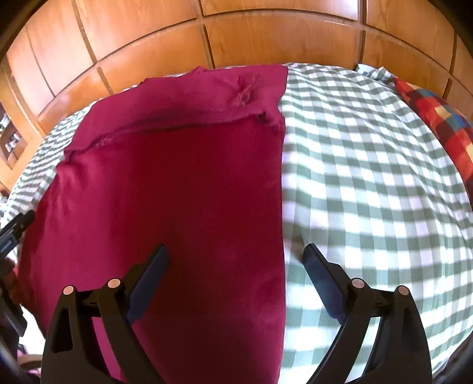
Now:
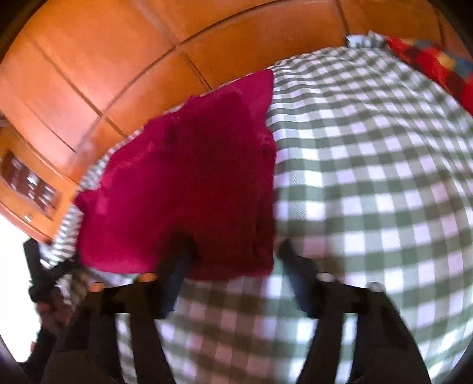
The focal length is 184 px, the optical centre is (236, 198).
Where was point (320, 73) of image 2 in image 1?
[329, 85]
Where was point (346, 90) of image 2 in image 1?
[349, 106]
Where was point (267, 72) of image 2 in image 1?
[283, 68]
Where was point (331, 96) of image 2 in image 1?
[336, 106]
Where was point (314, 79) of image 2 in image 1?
[322, 88]
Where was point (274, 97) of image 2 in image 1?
[286, 90]
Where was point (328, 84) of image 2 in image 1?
[334, 95]
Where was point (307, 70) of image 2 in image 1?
[317, 78]
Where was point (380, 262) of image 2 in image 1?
[370, 242]
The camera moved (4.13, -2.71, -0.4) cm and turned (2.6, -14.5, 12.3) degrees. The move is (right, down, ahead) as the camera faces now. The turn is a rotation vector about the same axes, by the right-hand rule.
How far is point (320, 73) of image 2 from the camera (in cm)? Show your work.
In image 1: (329, 85)
Lens distortion: too large to triangulate
Estimated depth ≈ 21.3 cm
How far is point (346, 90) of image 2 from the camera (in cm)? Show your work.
In image 1: (349, 106)
Lens distortion: too large to triangulate
Estimated depth ≈ 17.5 cm
